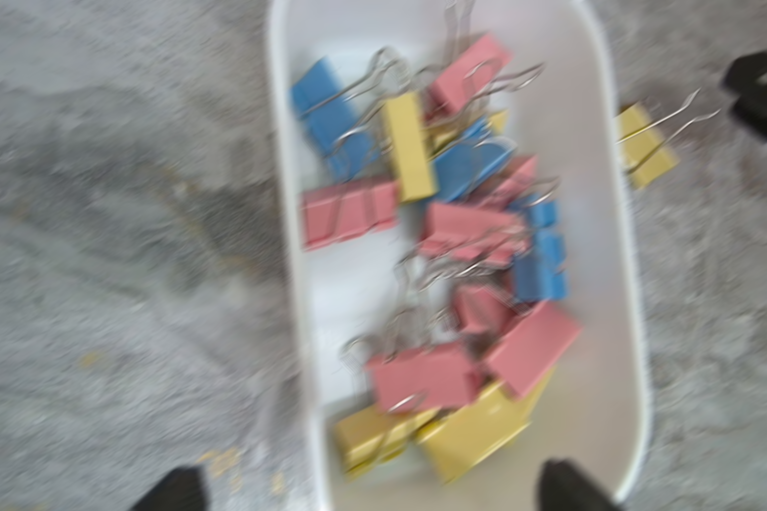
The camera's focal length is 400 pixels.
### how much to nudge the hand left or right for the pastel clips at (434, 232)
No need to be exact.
0.03 m right to line up with the pastel clips at (434, 232).

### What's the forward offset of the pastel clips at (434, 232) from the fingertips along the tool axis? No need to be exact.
About 0.11 m.

